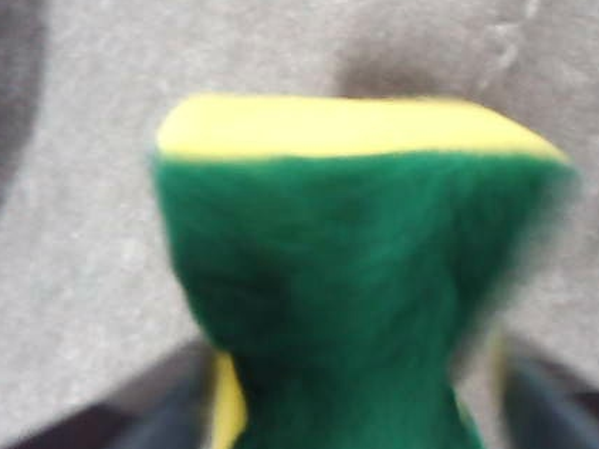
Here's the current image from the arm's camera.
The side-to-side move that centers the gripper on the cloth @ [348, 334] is 0.2 cm to the left.
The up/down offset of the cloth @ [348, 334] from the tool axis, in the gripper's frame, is 0.5 cm up.
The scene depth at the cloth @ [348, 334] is 12.7 cm.
